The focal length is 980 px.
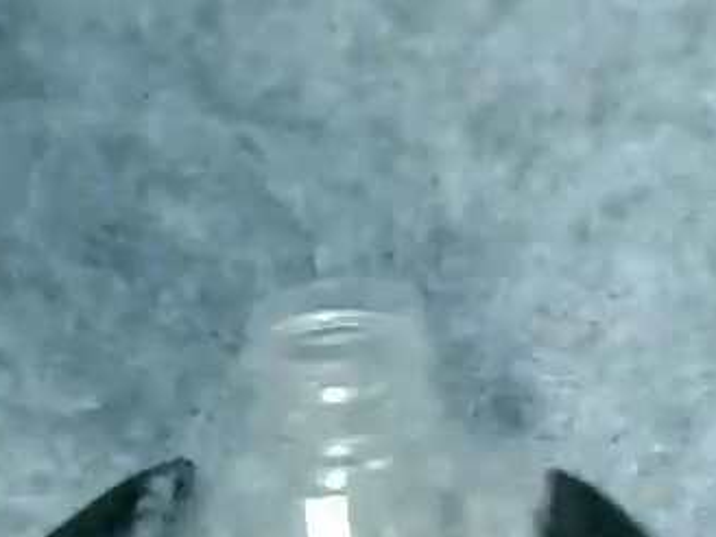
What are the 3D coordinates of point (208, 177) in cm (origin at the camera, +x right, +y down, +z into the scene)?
(-1.7, -1.0, 11.3)

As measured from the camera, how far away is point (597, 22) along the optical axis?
110mm

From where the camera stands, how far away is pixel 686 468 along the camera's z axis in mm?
129

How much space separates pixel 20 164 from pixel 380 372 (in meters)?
0.048

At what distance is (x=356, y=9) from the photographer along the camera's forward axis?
0.108 m

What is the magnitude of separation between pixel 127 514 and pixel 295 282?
33mm

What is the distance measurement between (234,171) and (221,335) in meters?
0.020

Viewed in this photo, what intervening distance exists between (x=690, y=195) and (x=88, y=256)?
71mm

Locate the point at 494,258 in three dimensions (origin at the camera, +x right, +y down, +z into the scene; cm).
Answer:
(1.6, -0.1, 11.8)

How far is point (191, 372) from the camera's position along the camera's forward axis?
0.120 metres

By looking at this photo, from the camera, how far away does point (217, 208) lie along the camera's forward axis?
11.4 centimetres

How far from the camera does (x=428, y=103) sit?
0.112 meters

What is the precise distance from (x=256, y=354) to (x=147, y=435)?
0.061 ft

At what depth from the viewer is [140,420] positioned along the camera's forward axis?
0.122 metres

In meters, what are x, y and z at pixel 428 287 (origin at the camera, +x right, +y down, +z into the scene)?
(0.009, 0.002, 0.118)

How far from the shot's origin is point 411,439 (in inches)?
4.60

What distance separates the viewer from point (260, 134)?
0.112 m

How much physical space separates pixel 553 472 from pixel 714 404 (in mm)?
22
